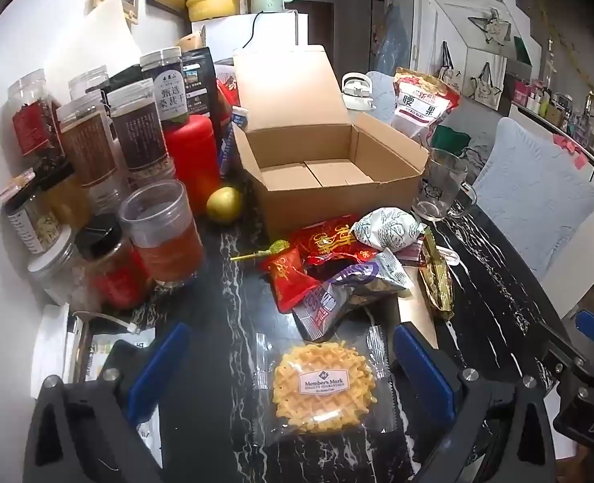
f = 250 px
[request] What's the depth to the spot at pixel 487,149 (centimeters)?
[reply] 151.5 cm.
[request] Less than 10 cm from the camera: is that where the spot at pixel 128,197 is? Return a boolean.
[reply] False
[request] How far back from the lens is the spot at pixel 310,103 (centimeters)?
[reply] 46.9 cm.
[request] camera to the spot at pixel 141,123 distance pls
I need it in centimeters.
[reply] 21.2 cm.
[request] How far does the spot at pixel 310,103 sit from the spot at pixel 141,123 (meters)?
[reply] 0.363 m.
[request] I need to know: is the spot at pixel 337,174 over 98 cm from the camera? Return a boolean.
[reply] False
